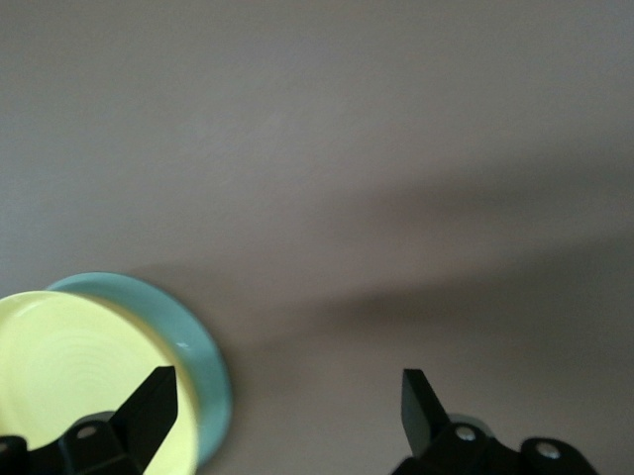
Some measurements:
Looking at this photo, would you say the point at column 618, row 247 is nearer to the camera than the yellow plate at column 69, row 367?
Yes.
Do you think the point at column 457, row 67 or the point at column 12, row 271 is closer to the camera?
That's the point at column 457, row 67.
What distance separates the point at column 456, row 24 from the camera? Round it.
Looks like 0.21 m.
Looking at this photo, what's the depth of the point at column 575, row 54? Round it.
It's about 0.20 m away.
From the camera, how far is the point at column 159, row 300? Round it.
Around 0.26 m.
